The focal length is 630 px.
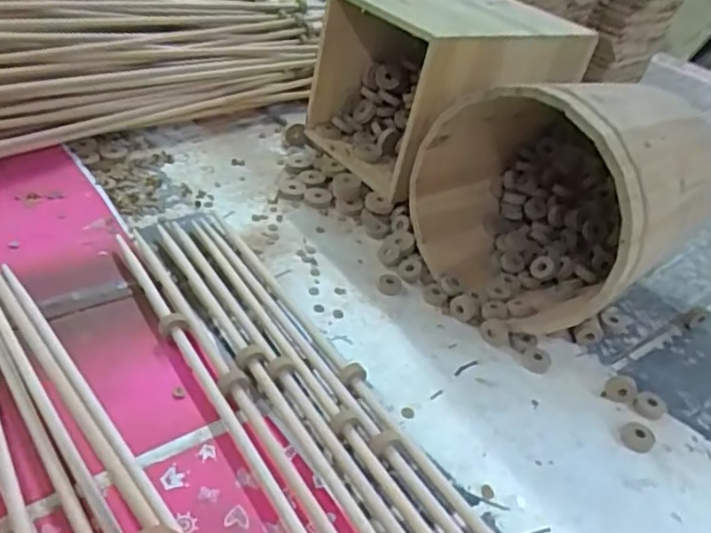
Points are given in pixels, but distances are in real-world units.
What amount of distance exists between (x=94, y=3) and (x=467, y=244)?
60.3cm

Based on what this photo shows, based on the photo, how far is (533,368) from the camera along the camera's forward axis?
0.600 metres

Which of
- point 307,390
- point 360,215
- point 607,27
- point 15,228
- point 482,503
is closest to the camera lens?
point 482,503

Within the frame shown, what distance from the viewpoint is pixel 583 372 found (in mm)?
608

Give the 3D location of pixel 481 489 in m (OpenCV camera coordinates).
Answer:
(0.094, 0.169, 0.486)

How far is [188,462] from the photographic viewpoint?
46.2 cm

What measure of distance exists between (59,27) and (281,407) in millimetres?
607

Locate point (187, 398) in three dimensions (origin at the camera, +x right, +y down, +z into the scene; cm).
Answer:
(-13.9, 10.9, 50.9)

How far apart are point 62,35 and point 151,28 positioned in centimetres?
14.4

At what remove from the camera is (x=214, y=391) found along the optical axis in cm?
51.2

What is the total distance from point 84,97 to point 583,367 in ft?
2.156

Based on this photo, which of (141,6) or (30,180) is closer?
(30,180)

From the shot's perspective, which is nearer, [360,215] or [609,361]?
[609,361]

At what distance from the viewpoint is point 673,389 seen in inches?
23.86

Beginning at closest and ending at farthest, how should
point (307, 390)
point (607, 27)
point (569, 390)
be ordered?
point (307, 390) → point (569, 390) → point (607, 27)

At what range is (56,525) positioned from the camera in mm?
406

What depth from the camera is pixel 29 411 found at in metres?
0.463

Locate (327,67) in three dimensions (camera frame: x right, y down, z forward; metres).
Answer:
(-0.036, -0.248, 0.784)

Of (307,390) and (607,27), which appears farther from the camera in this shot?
(607,27)

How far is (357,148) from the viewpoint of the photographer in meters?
0.825

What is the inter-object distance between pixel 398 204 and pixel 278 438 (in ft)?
1.140

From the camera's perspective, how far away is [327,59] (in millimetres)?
770

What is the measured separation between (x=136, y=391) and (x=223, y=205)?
29.5 cm
